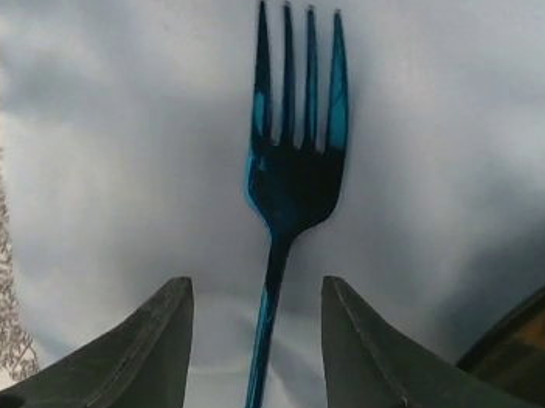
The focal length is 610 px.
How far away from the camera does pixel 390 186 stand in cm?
14.5

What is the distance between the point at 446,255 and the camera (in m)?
0.15

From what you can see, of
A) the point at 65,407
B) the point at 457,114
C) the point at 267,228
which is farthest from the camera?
the point at 267,228

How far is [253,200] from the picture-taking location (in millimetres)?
155

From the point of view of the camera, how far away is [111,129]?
0.16m

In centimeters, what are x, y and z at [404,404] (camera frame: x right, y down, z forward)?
(1.6, 2.4, 7.4)

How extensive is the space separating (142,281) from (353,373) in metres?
0.10

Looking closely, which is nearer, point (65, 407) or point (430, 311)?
point (65, 407)

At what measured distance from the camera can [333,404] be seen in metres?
0.12

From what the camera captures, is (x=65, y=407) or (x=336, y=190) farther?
(x=336, y=190)

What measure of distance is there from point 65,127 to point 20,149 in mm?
18

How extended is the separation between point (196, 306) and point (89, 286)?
0.115 feet

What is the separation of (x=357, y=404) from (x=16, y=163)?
125 mm

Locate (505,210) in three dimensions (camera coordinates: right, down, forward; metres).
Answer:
(0.053, 0.001, 0.139)

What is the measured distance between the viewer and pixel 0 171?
177mm

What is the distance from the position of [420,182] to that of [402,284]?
0.03 meters

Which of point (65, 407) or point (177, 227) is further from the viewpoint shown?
point (177, 227)

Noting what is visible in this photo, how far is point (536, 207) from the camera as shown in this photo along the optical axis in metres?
0.14

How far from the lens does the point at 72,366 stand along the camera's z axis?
0.290 ft

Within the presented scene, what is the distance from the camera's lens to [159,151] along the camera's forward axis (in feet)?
0.52

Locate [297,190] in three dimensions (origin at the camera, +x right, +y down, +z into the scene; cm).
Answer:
(0.6, -0.3, 15.0)

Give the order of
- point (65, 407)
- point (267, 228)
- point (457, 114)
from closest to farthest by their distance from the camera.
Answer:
point (65, 407), point (457, 114), point (267, 228)

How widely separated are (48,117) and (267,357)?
90 mm
